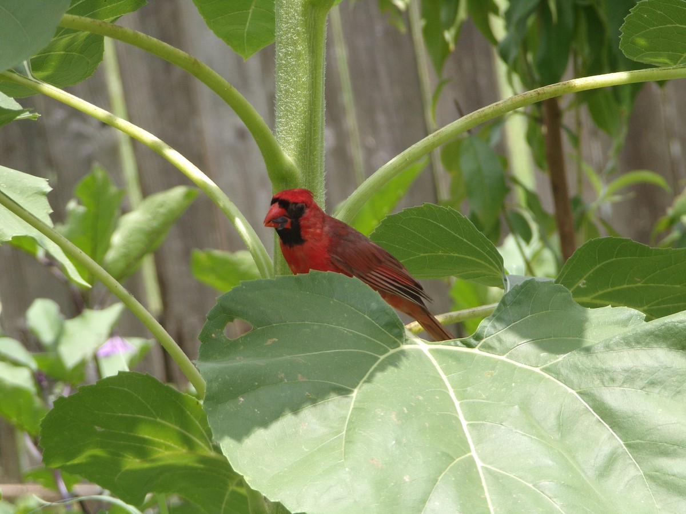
The range from the camera to the large green leaf at pixel (439, 244) is 949 mm.
